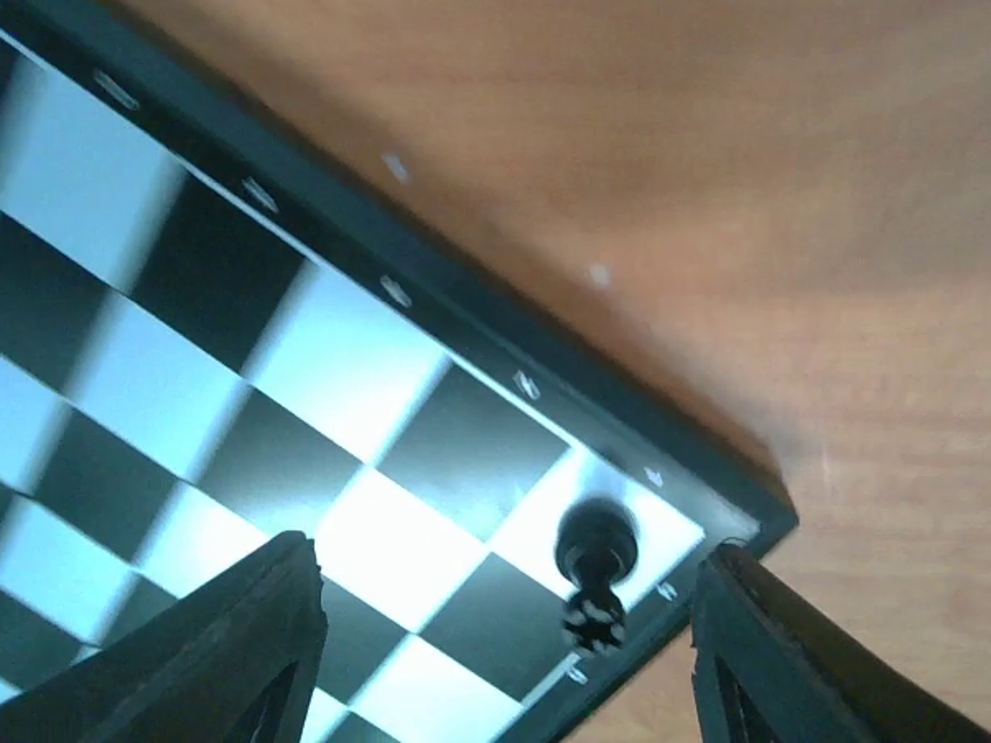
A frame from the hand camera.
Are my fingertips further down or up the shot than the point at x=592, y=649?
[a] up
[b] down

a

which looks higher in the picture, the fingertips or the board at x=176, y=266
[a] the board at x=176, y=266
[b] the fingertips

a

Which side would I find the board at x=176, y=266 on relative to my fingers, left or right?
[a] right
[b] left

b

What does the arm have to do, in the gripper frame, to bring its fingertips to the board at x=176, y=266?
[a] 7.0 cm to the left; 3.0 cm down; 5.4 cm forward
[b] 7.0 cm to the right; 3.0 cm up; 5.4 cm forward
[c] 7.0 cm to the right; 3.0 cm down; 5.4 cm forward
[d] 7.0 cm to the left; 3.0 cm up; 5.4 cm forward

d

